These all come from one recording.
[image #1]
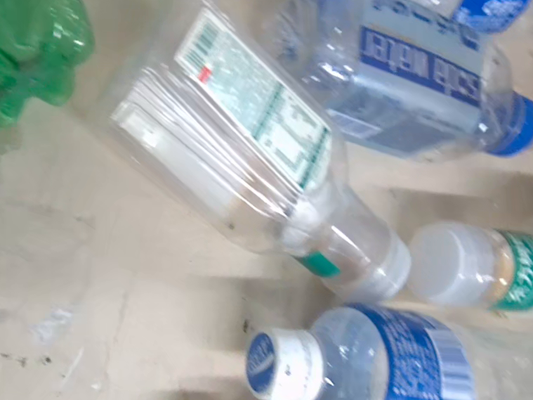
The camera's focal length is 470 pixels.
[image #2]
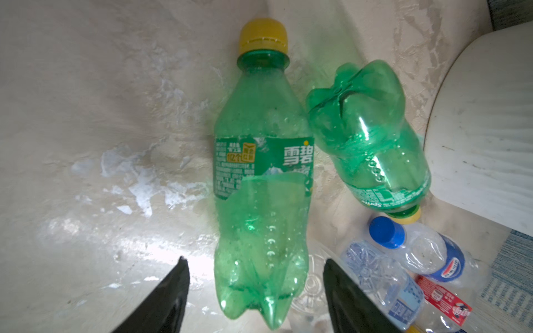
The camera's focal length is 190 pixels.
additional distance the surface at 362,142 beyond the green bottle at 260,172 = 26 millimeters.
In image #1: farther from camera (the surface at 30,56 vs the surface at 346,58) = The surface at 346,58.
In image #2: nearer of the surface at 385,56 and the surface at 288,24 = The surface at 288,24.
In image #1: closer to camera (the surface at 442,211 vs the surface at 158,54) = The surface at 158,54.
